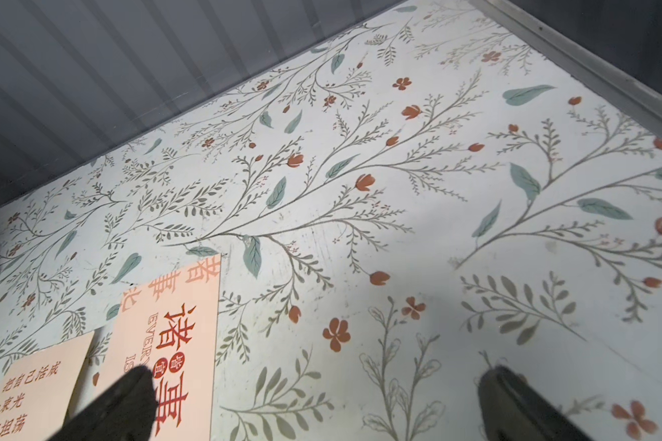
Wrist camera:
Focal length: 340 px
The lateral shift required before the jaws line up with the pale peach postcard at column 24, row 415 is 0.213 metres left.
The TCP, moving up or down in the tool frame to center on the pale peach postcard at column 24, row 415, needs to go 0.150 metres down.
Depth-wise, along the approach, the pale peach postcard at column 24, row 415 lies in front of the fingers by 0.085 metres.
